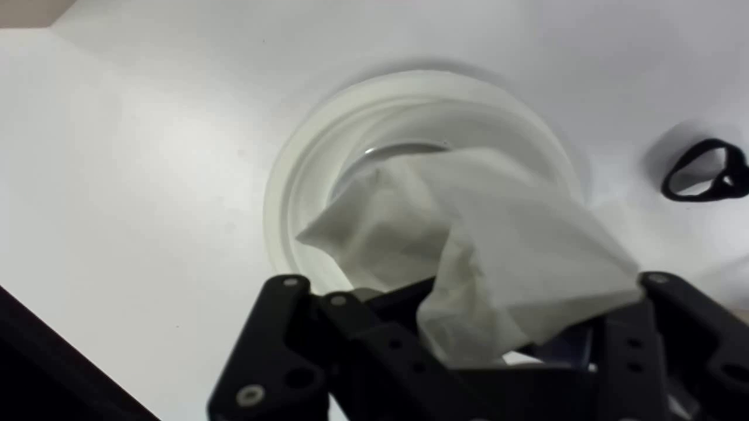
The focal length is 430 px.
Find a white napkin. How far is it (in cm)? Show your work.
Pixel: (451, 215)
Edges: (374, 167), (564, 327)
Apparent size = √((564 - 374)² + (327 - 167)²) = 248 px
Actual size ≈ 7.7 cm
Distance = focal length · actual size / apparent size = 430 · 7.7 / 248 = 13.4 cm
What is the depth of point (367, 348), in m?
0.09
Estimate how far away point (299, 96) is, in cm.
20.0
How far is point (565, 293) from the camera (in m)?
0.11
